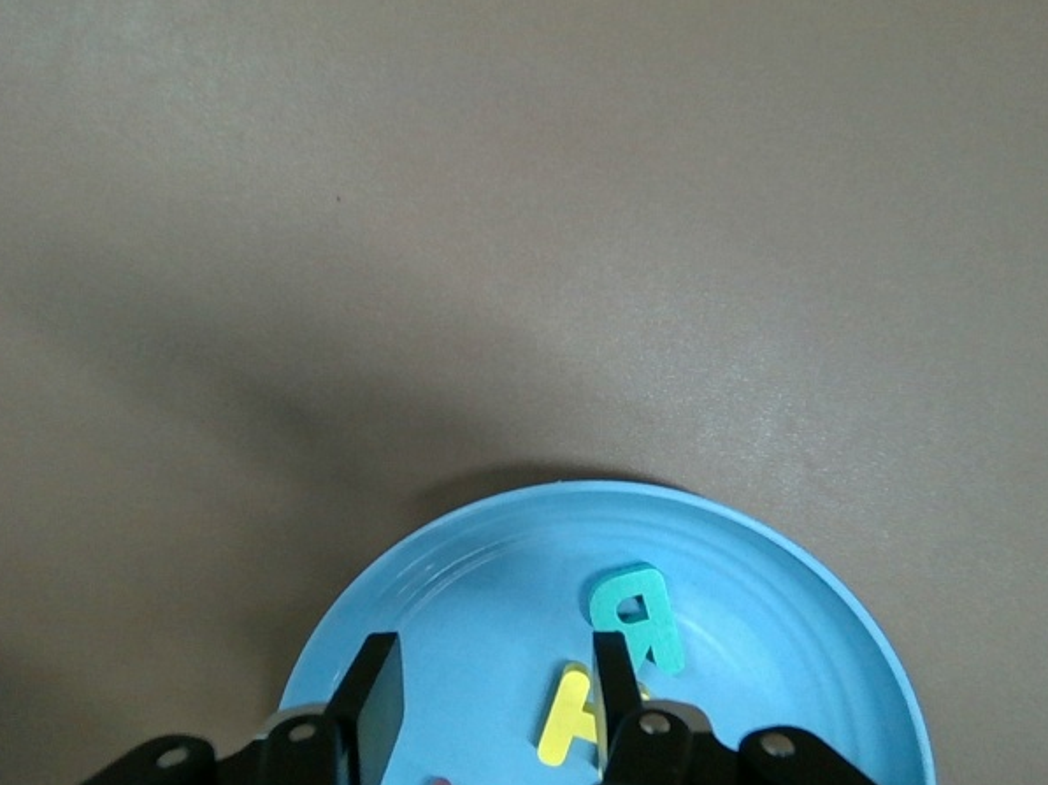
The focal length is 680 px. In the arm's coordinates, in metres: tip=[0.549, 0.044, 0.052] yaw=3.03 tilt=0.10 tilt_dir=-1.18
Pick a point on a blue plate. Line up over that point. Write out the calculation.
Blue plate: at (485, 590)
Spot straight below the gripper: (512, 602)
Error right in the image ≈ -0.008 m
Error up in the image ≈ 0.003 m
Image right, in the arm's axes = (cos(yaw), sin(yaw)) = (cos(3.03), sin(3.03)) = (-0.994, 0.111)
Image up, in the arm's axes = (-sin(yaw), cos(yaw)) = (-0.111, -0.994)
Move = error right · image right + error up · image up = -0.008 · (-0.994, 0.111) + 0.003 · (-0.111, -0.994) = (0.008, -0.004) m
New position = tip + move = (0.549, 0.044) + (0.008, -0.004) = (0.557, 0.040) m
Length of the move = √(0.008² + (-0.004)²) = 0.009 m
Already lined up (within 0.02 m)? 0.009 < 0.02, so yes
